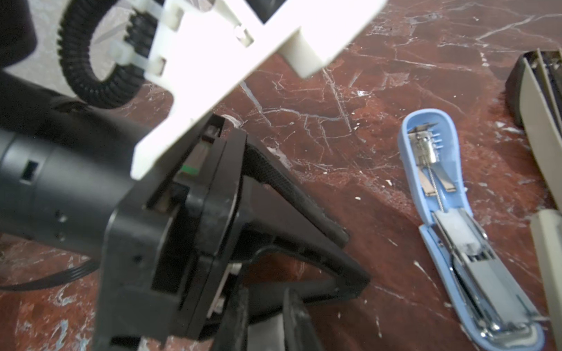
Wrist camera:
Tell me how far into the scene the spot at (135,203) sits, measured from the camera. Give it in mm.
~54mm
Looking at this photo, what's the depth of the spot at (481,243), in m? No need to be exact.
~0.12m
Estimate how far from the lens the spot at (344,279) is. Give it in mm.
~109mm
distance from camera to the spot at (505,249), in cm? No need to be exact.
~14cm
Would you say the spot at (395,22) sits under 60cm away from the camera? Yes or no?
yes
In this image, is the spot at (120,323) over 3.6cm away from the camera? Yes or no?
yes
